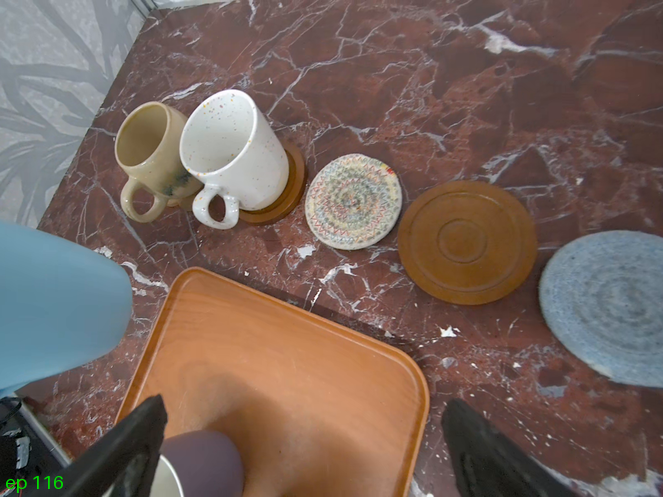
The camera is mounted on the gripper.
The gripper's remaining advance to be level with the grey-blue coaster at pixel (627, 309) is 4 inches.
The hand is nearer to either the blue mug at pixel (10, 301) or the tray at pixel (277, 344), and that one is the blue mug.
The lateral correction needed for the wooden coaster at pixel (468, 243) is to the right.
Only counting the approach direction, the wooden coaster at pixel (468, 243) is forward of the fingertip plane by 7 inches.
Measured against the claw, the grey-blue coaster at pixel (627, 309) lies right.
